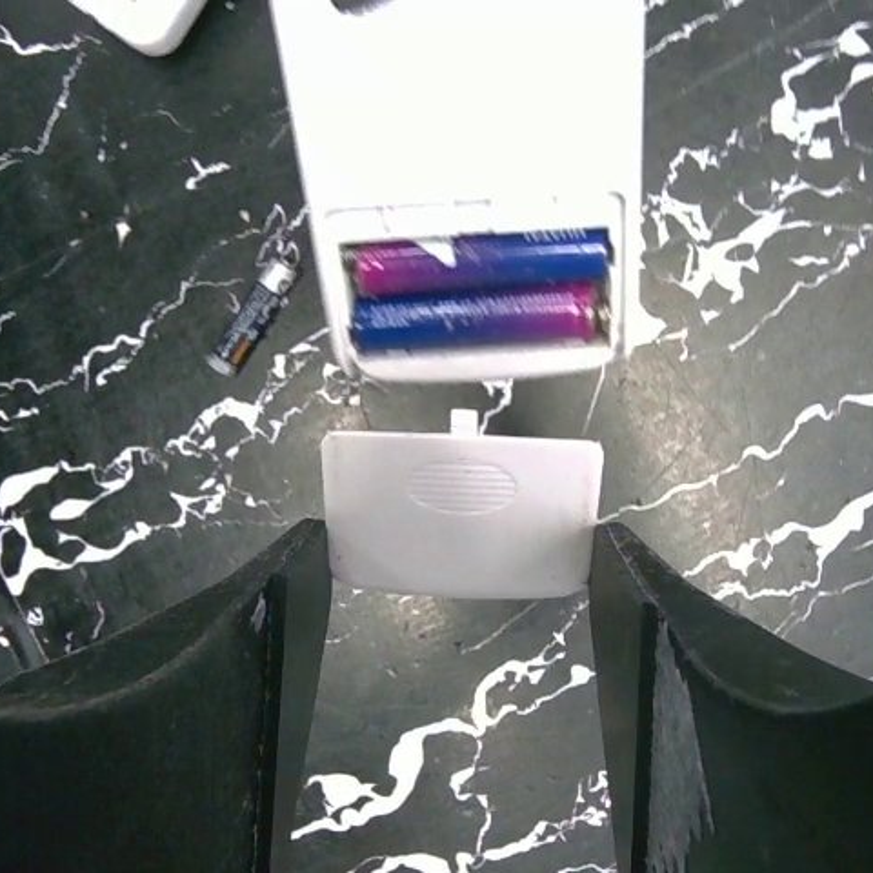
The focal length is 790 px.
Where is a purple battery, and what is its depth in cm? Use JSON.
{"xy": [546, 313], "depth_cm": 13.3}
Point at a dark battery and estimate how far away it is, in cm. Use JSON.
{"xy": [266, 295], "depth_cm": 25.9}
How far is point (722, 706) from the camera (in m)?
0.066
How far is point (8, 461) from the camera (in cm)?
27.8
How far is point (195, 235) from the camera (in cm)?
26.7
